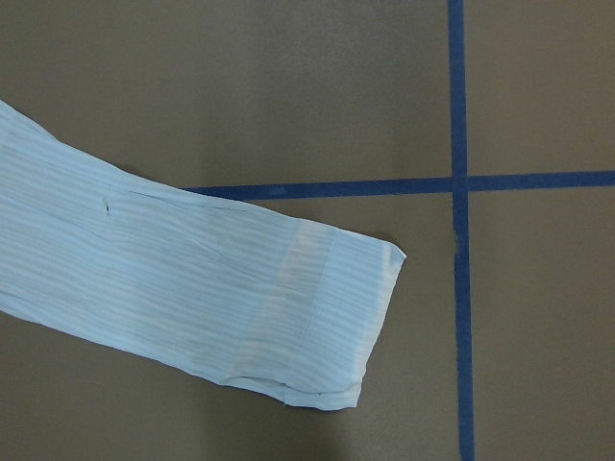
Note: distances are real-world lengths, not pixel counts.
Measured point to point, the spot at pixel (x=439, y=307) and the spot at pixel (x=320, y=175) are 0.12 metres apart.
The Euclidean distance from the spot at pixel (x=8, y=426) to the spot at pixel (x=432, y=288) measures 0.32 metres.
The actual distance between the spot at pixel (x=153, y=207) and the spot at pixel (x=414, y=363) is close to 0.21 metres.
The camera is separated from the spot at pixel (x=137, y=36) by 0.30 metres.
